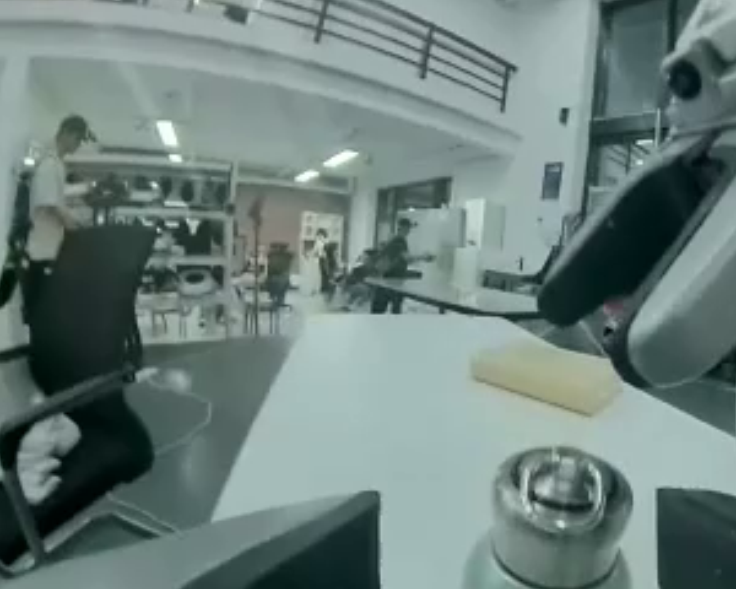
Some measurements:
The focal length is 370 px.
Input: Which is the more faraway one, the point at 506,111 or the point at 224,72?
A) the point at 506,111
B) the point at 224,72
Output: A
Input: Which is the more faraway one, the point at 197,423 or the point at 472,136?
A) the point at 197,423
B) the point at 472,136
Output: B
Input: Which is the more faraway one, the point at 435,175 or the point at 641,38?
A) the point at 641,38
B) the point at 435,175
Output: B
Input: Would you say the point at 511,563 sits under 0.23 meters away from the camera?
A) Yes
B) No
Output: A
